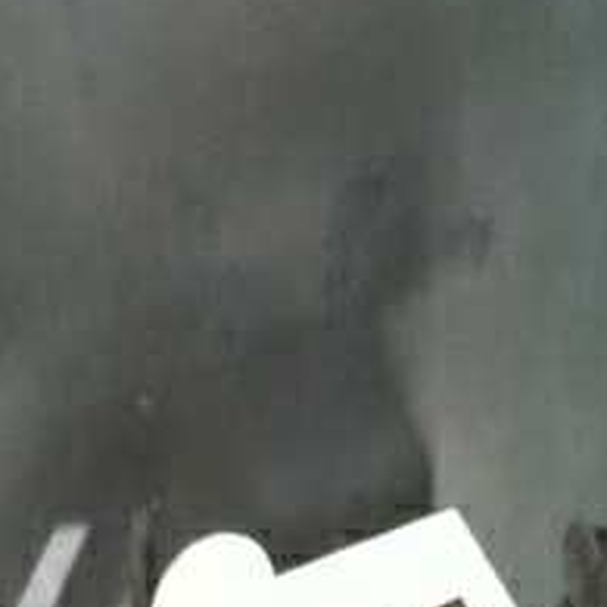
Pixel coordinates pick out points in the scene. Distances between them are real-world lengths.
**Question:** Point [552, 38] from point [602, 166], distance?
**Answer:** About 2.4 centimetres

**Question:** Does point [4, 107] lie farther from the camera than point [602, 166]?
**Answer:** No

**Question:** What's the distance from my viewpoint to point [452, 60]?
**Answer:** About 10.3 centimetres

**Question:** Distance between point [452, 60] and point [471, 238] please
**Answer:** About 2.3 centimetres

